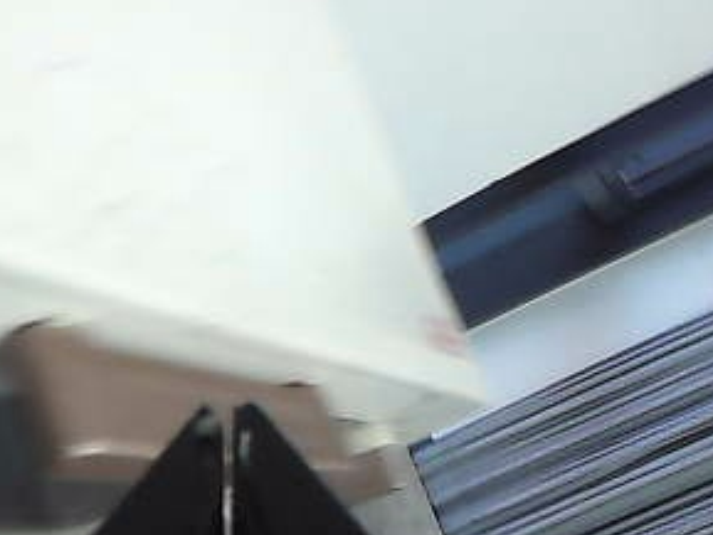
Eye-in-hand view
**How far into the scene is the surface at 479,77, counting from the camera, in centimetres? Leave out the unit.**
139

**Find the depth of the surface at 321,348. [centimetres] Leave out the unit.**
30

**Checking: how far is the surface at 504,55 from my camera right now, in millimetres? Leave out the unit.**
1349

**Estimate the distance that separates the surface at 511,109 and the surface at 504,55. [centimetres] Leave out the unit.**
17

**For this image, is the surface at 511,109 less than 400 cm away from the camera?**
yes

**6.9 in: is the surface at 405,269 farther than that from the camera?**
yes

